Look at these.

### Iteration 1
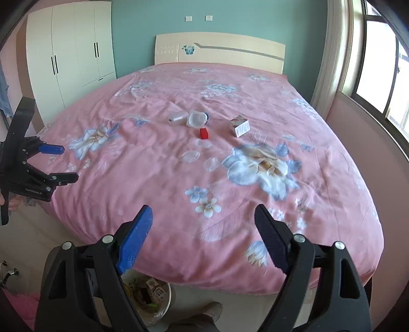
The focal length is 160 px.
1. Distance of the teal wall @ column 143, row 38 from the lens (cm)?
roughly 167.0 cm
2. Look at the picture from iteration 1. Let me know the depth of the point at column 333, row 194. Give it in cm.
roughly 33.3 cm

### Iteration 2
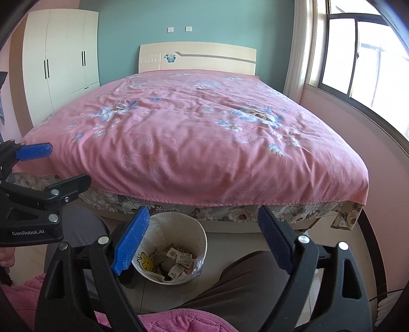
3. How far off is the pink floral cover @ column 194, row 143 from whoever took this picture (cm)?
roughly 39.2 cm
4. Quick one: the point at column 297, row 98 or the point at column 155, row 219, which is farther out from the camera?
the point at column 297, row 98
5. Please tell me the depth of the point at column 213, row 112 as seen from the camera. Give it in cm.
roughly 55.4 cm
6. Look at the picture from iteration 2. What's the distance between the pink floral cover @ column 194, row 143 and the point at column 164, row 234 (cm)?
roughly 39.5 cm
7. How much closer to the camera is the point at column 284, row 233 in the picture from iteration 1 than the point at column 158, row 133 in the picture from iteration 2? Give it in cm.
32.8 cm
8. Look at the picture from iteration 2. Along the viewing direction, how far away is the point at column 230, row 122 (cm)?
roughly 47.5 cm
